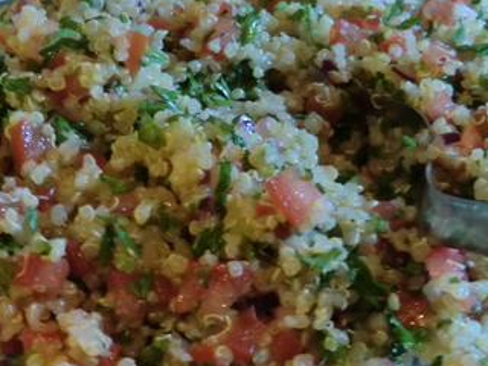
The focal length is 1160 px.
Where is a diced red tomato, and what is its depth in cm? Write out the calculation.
Position in the image: (244, 337)
Edge pixels: (238, 365), (250, 308)
Apparent size = sqrt((250 - 238)^2 + (365 - 308)^2) = 58 px
Physical size ≈ 1.1 cm
Depth = focal length * physical size / apparent size = 1160 * 1.1 / 58 = 22.0 cm
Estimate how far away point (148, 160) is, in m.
0.228
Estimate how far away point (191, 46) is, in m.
0.257
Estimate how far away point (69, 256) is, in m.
0.224
